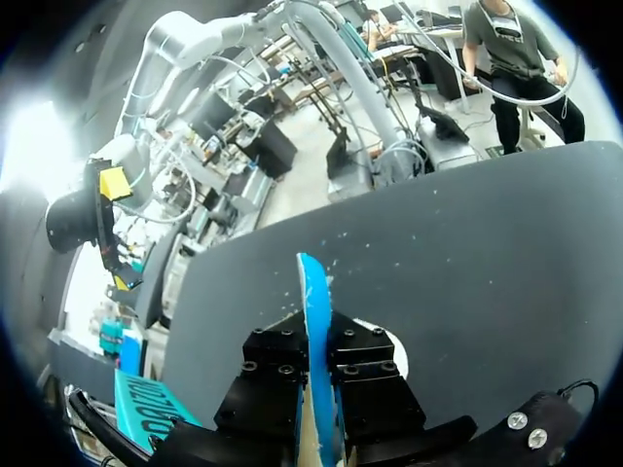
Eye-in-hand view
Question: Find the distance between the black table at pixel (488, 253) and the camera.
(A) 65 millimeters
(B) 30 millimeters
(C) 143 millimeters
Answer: C

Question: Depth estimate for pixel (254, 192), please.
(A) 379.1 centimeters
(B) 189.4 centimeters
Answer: B

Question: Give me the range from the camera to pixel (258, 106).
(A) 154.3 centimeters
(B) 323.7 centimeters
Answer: B

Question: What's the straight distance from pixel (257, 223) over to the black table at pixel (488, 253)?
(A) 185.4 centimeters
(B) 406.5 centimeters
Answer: A

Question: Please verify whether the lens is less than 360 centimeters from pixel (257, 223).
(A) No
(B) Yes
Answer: B

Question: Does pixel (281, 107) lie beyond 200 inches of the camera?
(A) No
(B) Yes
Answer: A

